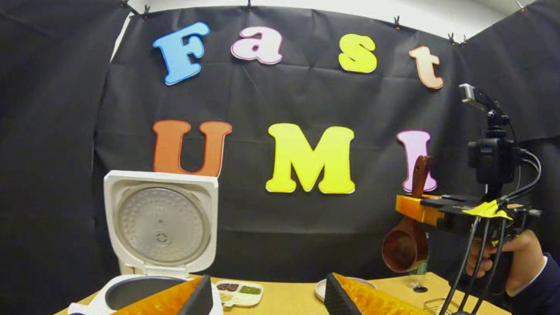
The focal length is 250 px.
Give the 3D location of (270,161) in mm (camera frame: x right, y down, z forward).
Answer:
(-34, 18, 910)

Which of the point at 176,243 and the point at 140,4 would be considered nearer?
the point at 176,243

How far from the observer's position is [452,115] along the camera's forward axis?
0.906m

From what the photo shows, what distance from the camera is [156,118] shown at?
90.2 centimetres

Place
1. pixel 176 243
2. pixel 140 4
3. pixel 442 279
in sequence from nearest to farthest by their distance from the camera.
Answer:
pixel 176 243 < pixel 442 279 < pixel 140 4

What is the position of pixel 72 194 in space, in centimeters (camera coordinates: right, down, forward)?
(-75.9, 14.0, 66.5)

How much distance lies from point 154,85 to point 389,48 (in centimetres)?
109.0

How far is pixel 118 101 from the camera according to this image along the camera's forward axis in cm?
86.3

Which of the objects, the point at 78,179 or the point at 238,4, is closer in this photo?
the point at 78,179

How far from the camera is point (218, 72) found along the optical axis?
95.9cm

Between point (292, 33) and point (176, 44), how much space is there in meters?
0.531

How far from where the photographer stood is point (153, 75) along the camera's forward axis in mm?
930

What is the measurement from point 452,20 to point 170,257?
79.21 inches

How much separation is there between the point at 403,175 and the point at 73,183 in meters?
1.265

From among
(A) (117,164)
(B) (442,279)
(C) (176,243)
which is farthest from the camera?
(A) (117,164)

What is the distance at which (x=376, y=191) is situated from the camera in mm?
891

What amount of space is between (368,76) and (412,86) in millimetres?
206

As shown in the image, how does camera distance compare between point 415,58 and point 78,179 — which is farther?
point 415,58

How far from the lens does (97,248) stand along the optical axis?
2.390 ft

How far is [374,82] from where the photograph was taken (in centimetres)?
98.7

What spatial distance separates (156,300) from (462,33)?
178.9cm

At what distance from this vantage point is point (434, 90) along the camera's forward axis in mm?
942

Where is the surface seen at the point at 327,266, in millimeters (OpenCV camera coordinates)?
(179, 458, 834)
